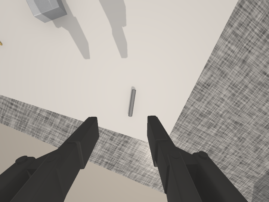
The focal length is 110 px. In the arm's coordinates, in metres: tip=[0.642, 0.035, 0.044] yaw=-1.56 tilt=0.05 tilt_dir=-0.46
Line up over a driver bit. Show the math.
Driver bit: pixel (132, 103)
Spot straight below the gripper: (125, 102)
Error right in the picture ~ 0.012 m
Error up in the picture ~ 0.000 m
Picture right, in the arm's axes = (cos(yaw), sin(yaw)) = (cos(-1.56), sin(-1.56)) = (0.011, -1.000)
Picture up, in the arm's axes = (-sin(yaw), cos(yaw)) = (1.000, 0.011)
Move = error right * picture right + error up * picture up = 0.012 * (0.011, -1.000) + 0.000 * (1.000, 0.011) = (0.000, -0.012) m
New position = tip + move = (0.642, 0.035) + (0.000, -0.012) = (0.642, 0.023) m
Distance to move = sqrt(0.000**2 + (-0.012)**2) = 0.012 m
Lined up already (within 0.02 m)? 0.012 < 0.02, so yes
